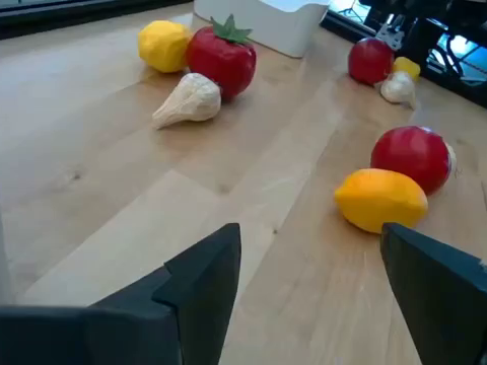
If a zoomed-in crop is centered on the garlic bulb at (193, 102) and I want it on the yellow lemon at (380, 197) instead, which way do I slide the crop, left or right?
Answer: right
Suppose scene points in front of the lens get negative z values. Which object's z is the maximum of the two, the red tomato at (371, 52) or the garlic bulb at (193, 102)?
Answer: the garlic bulb
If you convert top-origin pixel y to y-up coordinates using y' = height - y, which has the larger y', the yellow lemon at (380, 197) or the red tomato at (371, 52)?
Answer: the red tomato
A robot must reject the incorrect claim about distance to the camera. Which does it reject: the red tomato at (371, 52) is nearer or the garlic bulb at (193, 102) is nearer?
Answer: the red tomato is nearer
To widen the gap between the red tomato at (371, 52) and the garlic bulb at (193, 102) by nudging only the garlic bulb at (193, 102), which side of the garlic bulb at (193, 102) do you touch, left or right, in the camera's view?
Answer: right
